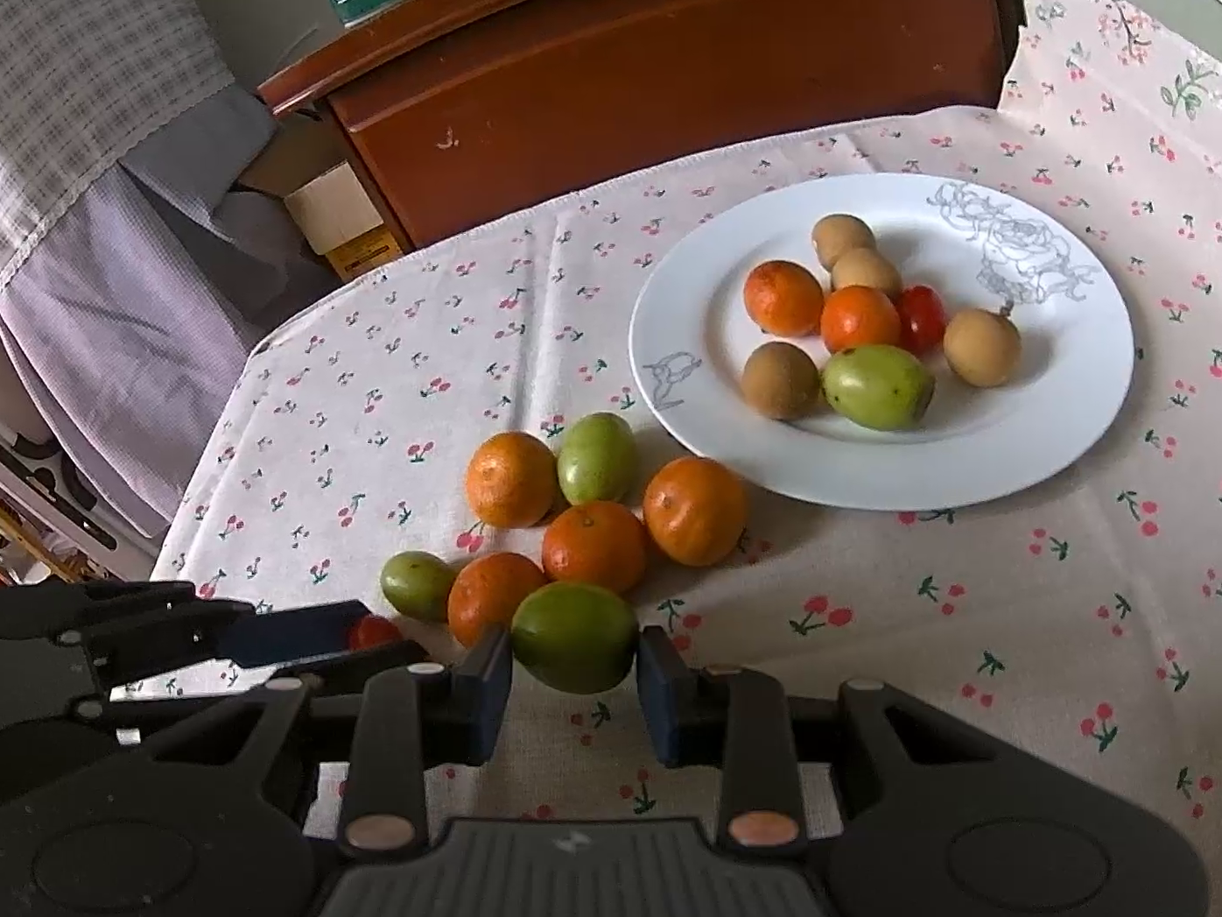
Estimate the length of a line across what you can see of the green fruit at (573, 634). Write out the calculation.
True span ≈ 2.5 cm
Opposite edges: (563, 692), (582, 583)
Span in pixels = √((582 − 563)² + (692 − 583)²) = 111 px
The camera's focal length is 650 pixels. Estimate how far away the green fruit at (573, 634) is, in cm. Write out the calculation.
Depth = focal length × true span / span in pixels = 650 × 2.5 / 111 = 14.6 cm
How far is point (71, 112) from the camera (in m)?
0.378
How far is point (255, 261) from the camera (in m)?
0.544
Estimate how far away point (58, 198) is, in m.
0.410
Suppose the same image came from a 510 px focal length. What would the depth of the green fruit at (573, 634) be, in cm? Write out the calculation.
Depth = focal length × true span / span in pixels = 510 × 2.5 / 111 = 11.5 cm
